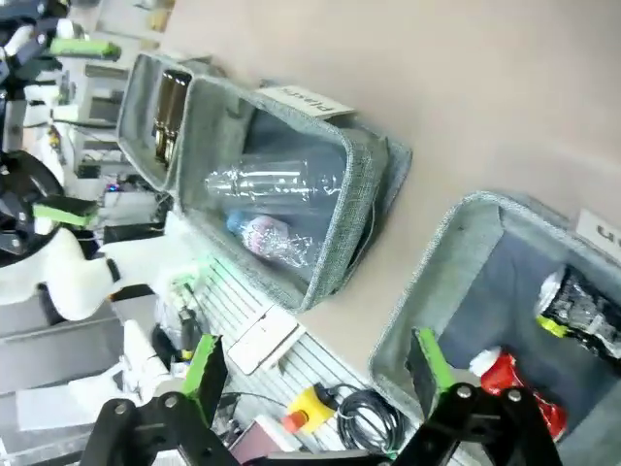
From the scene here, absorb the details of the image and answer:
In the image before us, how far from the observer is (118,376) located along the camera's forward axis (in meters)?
0.967

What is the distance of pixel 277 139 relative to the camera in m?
0.488

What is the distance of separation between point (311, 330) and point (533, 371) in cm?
30.4

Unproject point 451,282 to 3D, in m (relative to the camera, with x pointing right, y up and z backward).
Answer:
(0.148, -0.045, -0.347)

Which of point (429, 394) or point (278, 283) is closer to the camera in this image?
point (429, 394)

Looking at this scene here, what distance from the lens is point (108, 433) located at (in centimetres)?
7.6

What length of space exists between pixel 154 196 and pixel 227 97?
195.4 centimetres

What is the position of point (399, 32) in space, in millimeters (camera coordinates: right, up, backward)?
(105, 247, -358)

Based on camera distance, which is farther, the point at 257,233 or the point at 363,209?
the point at 257,233

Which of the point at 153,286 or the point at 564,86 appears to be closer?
the point at 564,86

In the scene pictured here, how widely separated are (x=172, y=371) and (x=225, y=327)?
0.262m

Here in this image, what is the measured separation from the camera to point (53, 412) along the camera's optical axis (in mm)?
831

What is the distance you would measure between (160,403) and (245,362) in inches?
23.56

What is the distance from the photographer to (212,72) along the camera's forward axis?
0.537 metres

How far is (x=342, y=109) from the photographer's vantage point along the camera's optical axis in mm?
397

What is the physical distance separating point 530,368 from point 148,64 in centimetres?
86.2

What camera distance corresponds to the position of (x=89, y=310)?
644mm

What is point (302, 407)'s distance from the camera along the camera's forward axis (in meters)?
0.631

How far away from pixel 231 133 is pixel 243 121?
2.7cm

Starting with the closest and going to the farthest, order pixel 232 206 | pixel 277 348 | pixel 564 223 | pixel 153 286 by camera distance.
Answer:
pixel 564 223
pixel 232 206
pixel 277 348
pixel 153 286

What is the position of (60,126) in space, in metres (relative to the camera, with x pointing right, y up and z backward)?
(-1.549, 0.702, -1.701)

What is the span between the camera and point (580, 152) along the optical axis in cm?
25.6

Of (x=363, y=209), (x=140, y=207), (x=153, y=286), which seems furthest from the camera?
(x=140, y=207)
